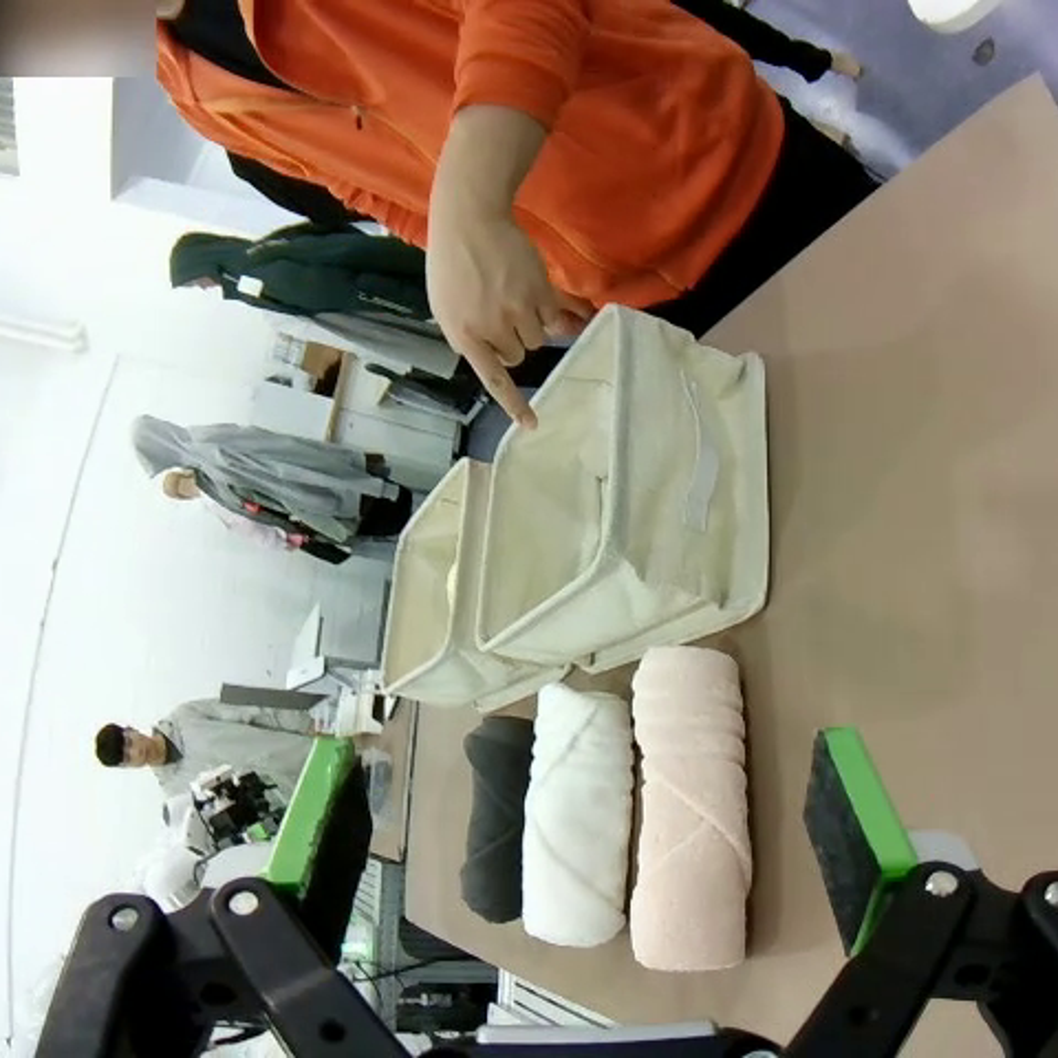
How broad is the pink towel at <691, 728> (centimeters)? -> 6.8
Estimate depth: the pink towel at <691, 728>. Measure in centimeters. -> 51.2
